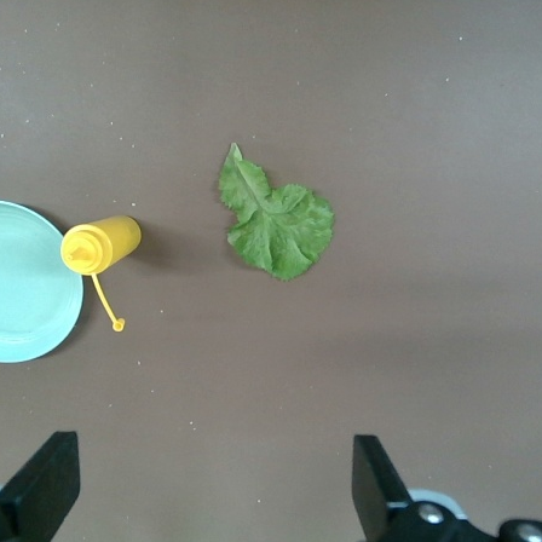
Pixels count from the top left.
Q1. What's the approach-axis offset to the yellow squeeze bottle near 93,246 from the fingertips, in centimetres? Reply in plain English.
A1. In the pointing direction, the distance still to close between the jaws and the yellow squeeze bottle near 93,246 is 26.6 centimetres.

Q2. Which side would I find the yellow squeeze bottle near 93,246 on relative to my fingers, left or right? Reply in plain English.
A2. To bring the tool in line with the yellow squeeze bottle near 93,246, nudge it left.

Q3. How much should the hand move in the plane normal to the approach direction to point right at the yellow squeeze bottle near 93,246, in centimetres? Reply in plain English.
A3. In the gripper's own frame, pointing the fingers straight at the yellow squeeze bottle near 93,246 calls for a shift of 12.8 centimetres to the left and 5.6 centimetres up.

